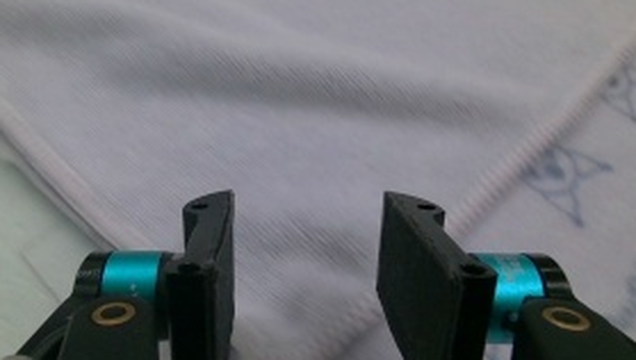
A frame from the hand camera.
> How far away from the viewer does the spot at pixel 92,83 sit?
15.8 cm
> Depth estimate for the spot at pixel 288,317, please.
12.2 cm
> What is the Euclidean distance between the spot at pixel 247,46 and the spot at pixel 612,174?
12.5 cm
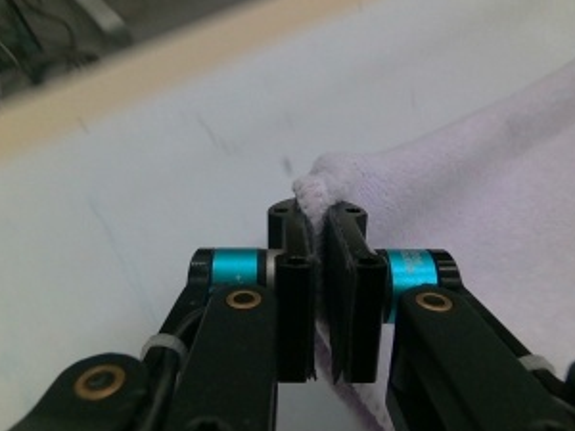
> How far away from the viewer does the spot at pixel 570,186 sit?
19.1 cm
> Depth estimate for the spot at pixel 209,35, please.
27.5 cm
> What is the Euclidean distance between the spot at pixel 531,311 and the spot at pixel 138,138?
20.2 cm
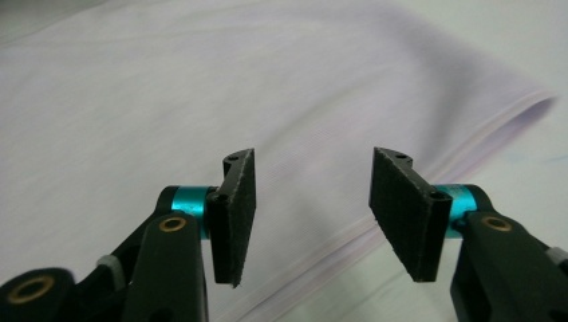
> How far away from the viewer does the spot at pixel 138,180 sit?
20.3 cm
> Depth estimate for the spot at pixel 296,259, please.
16.0 cm
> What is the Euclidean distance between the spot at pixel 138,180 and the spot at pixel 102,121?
7.5 cm
